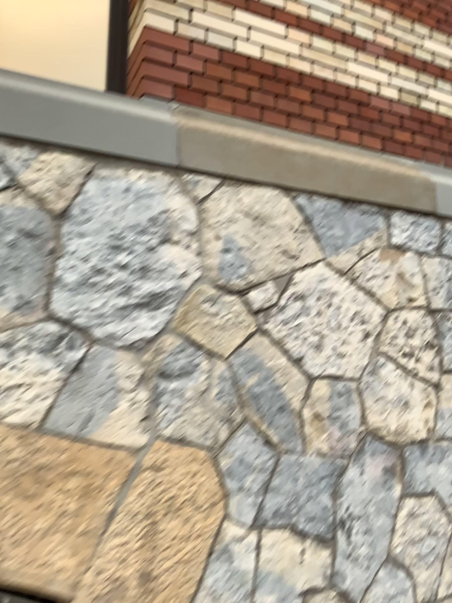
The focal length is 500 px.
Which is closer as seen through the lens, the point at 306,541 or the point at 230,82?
the point at 306,541

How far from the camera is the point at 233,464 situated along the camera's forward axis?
1684mm

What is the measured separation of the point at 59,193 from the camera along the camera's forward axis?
1.58m

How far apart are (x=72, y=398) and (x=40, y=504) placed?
0.30 m

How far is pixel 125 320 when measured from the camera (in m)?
1.60

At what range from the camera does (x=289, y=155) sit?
201cm

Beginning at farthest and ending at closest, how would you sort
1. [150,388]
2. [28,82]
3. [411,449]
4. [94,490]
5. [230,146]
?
[411,449] > [230,146] > [28,82] > [150,388] > [94,490]

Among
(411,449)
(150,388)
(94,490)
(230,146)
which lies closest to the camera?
(94,490)

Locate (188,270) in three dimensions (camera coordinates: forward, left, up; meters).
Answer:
(1.72, 0.13, 0.08)

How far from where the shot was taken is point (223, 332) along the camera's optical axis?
175 cm

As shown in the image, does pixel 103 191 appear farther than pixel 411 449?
No

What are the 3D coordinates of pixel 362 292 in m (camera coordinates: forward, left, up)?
(2.06, -0.56, 0.01)

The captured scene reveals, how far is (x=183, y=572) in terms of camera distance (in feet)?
5.11

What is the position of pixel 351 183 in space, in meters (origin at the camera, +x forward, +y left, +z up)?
(2.13, -0.53, 0.47)

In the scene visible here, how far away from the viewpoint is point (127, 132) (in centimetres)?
170

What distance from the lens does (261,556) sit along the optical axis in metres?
1.67

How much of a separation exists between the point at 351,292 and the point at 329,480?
73 cm

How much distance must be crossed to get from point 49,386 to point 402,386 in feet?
4.55

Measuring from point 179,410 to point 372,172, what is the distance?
133 cm

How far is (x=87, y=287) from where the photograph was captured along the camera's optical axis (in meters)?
1.57

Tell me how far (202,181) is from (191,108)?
0.38 meters

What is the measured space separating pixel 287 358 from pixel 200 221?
0.59m

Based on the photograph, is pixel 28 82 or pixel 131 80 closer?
pixel 28 82
